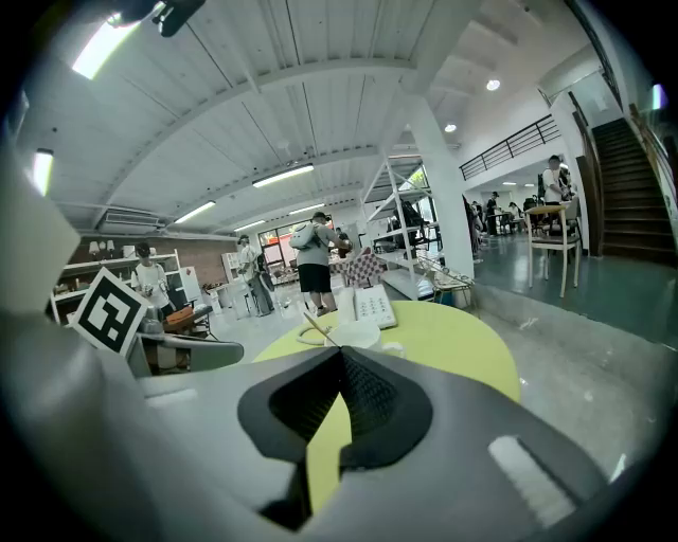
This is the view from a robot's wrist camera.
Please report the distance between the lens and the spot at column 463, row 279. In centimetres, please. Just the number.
120.7

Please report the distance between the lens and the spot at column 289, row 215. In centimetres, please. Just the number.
422.1

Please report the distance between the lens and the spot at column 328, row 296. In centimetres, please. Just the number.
214.1

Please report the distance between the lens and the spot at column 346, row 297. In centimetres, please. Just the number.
49.1

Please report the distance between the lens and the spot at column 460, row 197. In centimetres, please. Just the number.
138.1

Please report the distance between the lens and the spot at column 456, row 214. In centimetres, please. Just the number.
143.4

